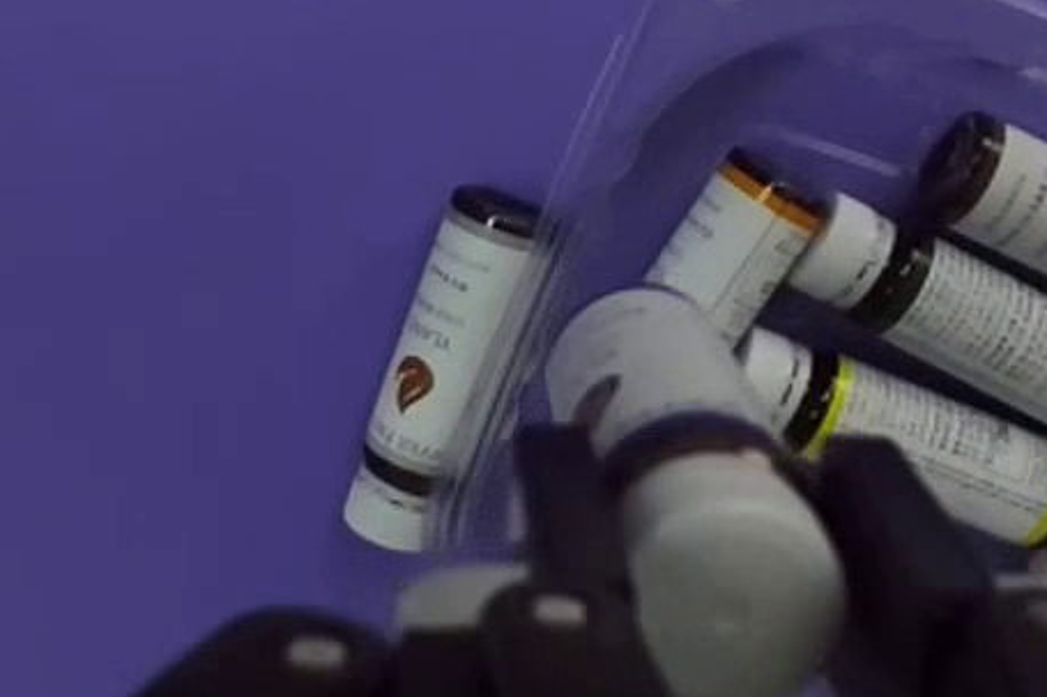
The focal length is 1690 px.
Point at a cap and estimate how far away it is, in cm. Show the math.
Location: (735, 569)
Endpoints: (671, 460), (789, 695)
Span in pixels = √((789 − 671)² + (695 − 460)²) = 263 px
Physical span ≈ 2.5 cm
Distance = focal length × physical span ÷ span in pixels = 1690 × 2.5 ÷ 263 = 16.1 cm
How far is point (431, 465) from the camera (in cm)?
36.5
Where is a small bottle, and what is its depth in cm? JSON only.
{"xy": [1011, 194], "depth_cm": 34.0}
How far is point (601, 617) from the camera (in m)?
0.128
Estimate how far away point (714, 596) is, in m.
0.159
